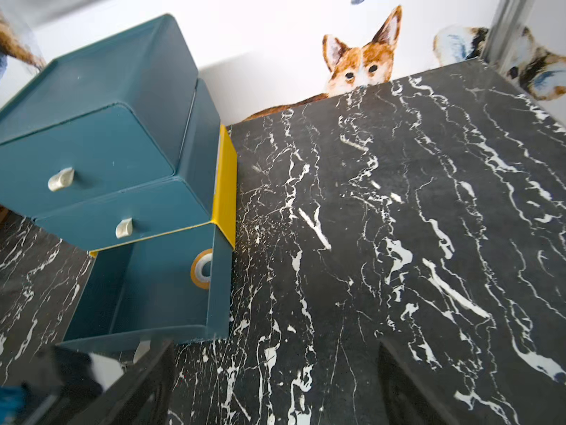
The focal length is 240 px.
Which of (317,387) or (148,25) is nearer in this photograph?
(317,387)

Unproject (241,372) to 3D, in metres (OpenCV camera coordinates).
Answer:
(-0.046, 0.164, 0.260)

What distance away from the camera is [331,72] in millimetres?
503

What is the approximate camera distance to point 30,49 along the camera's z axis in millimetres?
452

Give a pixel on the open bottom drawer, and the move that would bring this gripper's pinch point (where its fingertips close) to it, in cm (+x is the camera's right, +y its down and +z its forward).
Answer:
(153, 290), offset (-18.9, 5.5, 24.8)

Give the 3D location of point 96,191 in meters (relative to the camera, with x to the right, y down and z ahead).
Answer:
(-0.192, -0.020, 0.239)

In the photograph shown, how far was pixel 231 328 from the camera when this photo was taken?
0.947 ft

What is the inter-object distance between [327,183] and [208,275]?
22.2cm

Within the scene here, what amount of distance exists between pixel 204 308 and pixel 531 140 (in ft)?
1.613

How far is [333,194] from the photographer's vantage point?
0.364 m

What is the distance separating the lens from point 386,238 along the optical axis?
0.308 metres

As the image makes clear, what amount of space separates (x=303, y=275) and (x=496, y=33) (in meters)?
0.542

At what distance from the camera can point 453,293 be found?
0.256 metres

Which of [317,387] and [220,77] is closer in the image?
[317,387]

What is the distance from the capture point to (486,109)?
0.386 metres

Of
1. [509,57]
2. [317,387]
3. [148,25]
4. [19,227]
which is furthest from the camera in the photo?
[19,227]

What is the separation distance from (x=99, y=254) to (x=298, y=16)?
494 millimetres

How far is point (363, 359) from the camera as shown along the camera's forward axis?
24.1 centimetres
